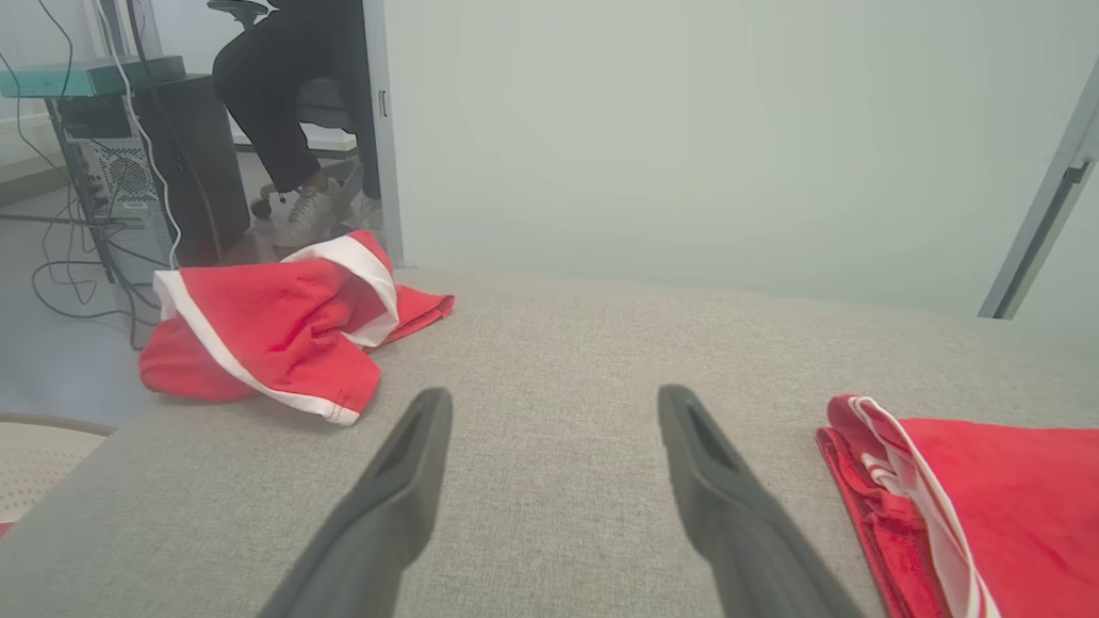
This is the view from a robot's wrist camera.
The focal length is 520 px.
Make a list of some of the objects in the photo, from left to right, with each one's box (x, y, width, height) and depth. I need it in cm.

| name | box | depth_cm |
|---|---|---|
| black computer tower | [49, 76, 201, 206] | 118.9 |
| red folded cloth | [140, 231, 314, 193] | 33.3 |

